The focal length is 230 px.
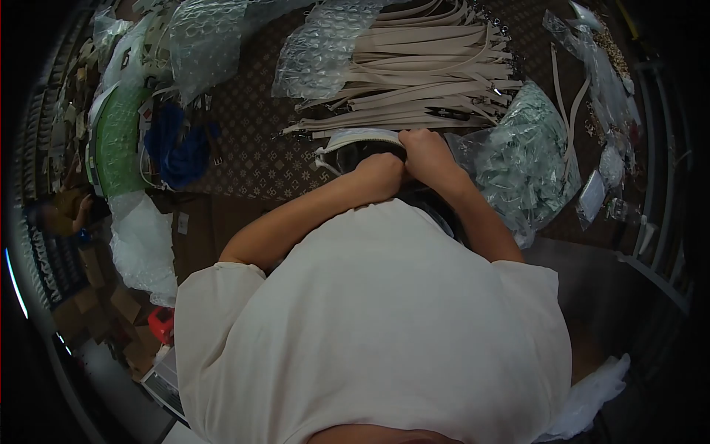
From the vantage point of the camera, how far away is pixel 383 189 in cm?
31.2

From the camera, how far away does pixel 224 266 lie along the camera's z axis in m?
0.249

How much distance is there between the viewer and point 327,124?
19.04 inches

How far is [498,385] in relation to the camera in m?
0.114

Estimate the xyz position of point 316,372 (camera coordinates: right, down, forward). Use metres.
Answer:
(-0.026, 0.103, 0.131)

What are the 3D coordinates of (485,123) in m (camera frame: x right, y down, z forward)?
(0.300, -0.228, 0.419)

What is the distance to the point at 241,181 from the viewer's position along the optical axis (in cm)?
55.9

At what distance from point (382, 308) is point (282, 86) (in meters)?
0.489

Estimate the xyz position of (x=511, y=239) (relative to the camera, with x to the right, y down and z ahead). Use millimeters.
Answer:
(245, 25, 292)

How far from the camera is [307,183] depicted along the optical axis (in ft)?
1.757

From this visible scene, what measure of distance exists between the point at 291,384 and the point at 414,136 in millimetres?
316

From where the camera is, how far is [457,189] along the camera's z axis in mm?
276

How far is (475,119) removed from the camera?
1.373ft

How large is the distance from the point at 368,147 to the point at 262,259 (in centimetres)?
24.6

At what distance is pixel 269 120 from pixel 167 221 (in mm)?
620

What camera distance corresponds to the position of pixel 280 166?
1.754 ft
